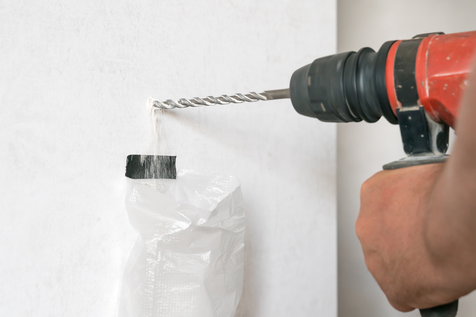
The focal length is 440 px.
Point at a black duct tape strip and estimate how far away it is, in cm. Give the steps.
Pixel: (151, 167)
Endpoints: (125, 166), (174, 167)
Apparent span = √((174 − 125)² + (167 − 166)²) = 49 px
Physical span ≈ 4.8 cm
Distance = focal length × physical span ÷ apparent span = 440 × 4.8 ÷ 49 = 43.1 cm
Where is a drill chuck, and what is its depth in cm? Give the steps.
Pixel: (343, 87)
Endpoints: (290, 94), (384, 82)
Apparent span = √((384 − 290)² + (94 − 82)²) = 95 px
Physical span ≈ 6.7 cm
Distance = focal length × physical span ÷ apparent span = 440 × 6.7 ÷ 95 = 31.0 cm
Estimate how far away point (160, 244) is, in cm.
38.3
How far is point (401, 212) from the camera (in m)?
0.247
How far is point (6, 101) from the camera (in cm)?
36.2
